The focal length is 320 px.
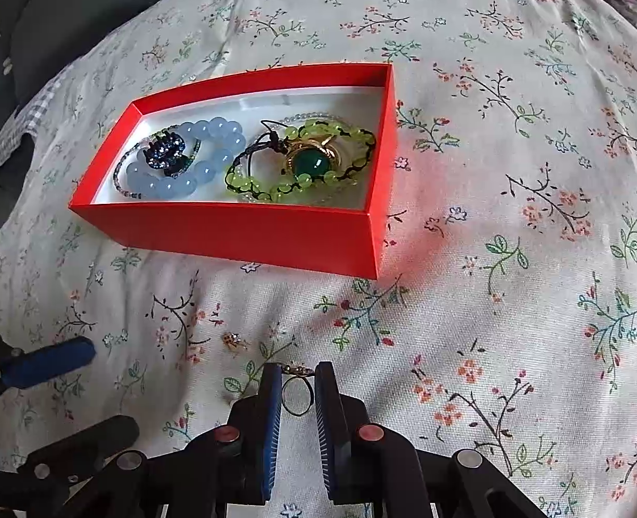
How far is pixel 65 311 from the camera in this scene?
7.43 inches

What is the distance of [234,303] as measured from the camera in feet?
0.524

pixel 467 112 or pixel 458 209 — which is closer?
pixel 458 209

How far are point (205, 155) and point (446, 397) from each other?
16.9 centimetres

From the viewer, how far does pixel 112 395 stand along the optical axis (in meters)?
0.156

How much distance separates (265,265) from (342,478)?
0.118 m

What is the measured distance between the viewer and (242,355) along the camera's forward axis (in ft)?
0.490

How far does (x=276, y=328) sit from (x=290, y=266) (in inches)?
1.25

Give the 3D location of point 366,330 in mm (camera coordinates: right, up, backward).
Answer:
(21, -31, -136)

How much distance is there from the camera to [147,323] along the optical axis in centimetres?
16.9

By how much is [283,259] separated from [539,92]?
0.212 meters

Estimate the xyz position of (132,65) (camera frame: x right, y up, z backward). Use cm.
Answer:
(-24.2, 27.1, -32.1)

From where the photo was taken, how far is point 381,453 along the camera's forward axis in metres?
0.068

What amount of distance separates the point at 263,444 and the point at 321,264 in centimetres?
9.1

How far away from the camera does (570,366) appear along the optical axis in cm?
10.5

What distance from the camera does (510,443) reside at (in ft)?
0.333

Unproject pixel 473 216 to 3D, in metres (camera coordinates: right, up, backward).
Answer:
(0.078, 0.023, -0.148)

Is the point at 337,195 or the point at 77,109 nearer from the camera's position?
the point at 337,195

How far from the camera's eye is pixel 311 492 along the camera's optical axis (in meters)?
0.115

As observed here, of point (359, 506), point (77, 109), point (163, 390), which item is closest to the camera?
point (359, 506)

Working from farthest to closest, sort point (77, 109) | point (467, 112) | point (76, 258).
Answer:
point (77, 109)
point (76, 258)
point (467, 112)

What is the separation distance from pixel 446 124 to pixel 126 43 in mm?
477
